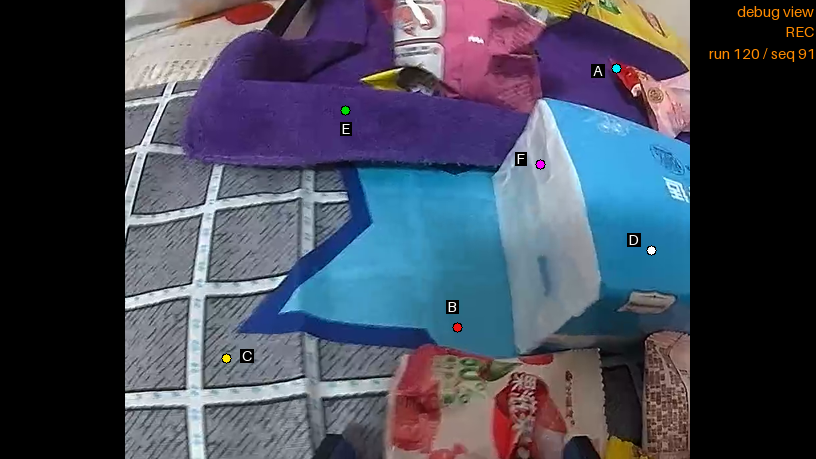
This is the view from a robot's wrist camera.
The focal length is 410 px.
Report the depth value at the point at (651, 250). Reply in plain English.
The point at (651, 250) lies at roughly 106 mm from the camera.
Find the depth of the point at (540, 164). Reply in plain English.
From where the picture was taken, the point at (540, 164) is about 143 mm away.
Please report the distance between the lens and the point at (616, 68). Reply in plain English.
The point at (616, 68) is at a depth of 282 mm.
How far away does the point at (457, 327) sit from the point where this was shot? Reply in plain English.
Seen from the camera, the point at (457, 327) lies at a depth of 142 mm.
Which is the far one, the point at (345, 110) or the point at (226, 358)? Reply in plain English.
From the camera's viewpoint, the farther of the point at (345, 110) and the point at (226, 358) is the point at (345, 110).
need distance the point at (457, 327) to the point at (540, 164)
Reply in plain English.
The point at (540, 164) lies at a distance from the point at (457, 327) of about 67 mm.
